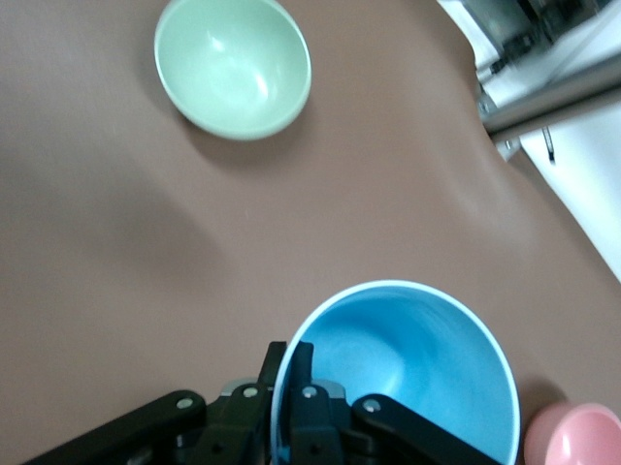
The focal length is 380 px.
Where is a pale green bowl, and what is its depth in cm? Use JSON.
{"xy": [234, 58], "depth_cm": 36.9}
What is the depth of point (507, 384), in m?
0.140
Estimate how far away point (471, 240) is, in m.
0.456
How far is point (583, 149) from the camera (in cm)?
48.2
